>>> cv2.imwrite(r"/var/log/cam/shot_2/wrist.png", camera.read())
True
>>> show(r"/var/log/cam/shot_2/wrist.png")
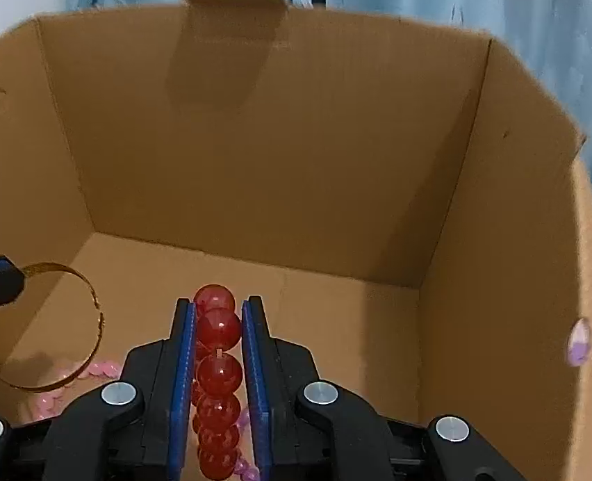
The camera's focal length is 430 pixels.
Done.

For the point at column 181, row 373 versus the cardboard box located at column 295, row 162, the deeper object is the cardboard box located at column 295, row 162.
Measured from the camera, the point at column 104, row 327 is 11.8 inches away.
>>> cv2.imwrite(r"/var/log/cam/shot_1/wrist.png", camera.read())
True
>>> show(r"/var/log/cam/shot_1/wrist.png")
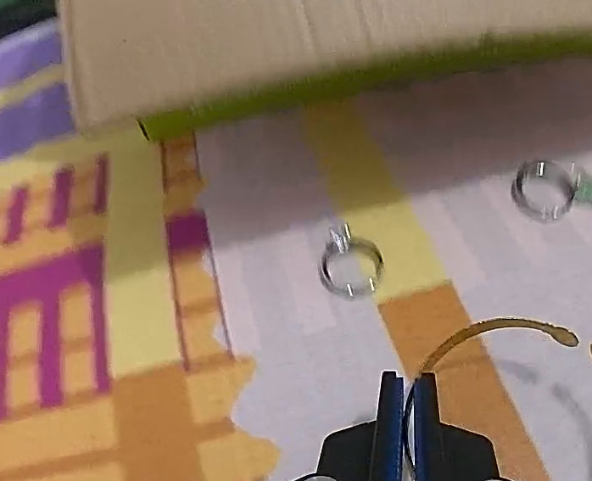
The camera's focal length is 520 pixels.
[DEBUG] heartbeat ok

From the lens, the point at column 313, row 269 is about 6.8 inches away.
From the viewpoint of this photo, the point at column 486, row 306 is 6.1 inches away.
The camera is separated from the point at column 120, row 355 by 6.4 inches.
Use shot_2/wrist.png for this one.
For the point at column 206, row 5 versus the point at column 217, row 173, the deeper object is the point at column 217, row 173.
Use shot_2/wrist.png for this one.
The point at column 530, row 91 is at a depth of 6.6 inches.
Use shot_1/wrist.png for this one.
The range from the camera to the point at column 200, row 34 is 5.3 inches.
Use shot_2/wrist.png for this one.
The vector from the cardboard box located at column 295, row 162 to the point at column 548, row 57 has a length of 44.0 inches.
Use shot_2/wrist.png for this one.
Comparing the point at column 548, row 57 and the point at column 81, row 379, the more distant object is the point at column 548, row 57.
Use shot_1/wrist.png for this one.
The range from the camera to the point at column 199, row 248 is 7.4 inches.
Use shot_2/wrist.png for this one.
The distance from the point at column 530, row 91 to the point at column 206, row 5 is 7.4 inches.
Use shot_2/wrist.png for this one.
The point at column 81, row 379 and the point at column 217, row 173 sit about 7.1 inches from each other.
